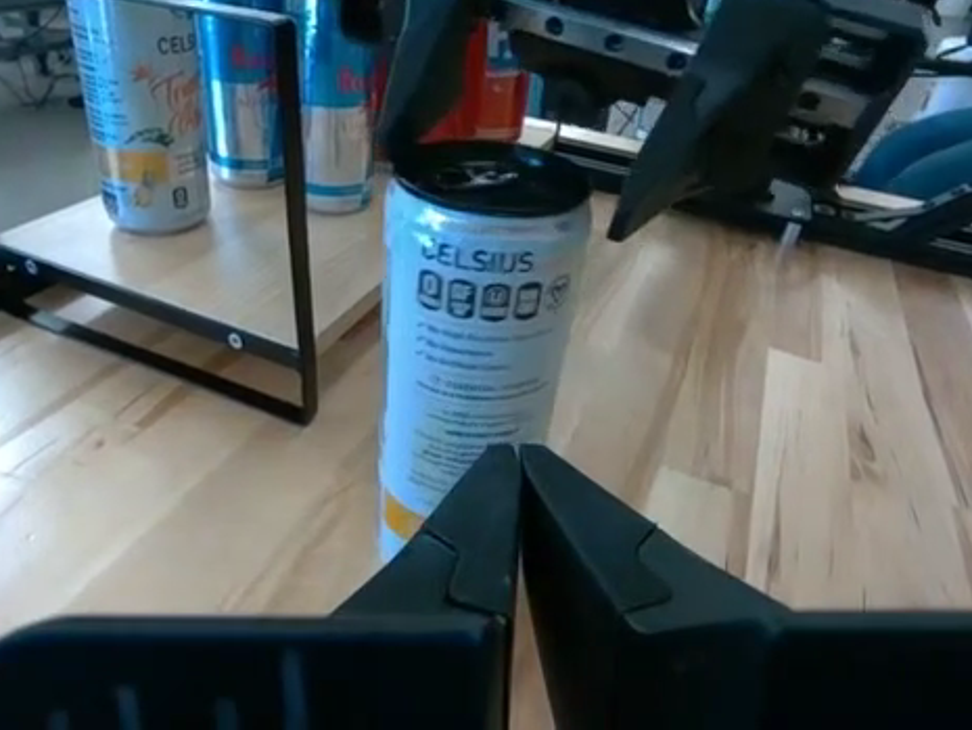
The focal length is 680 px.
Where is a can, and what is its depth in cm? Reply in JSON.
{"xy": [134, 42], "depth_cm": 32.0}
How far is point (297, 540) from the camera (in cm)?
26.7
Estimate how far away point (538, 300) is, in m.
0.17
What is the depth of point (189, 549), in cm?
25.8
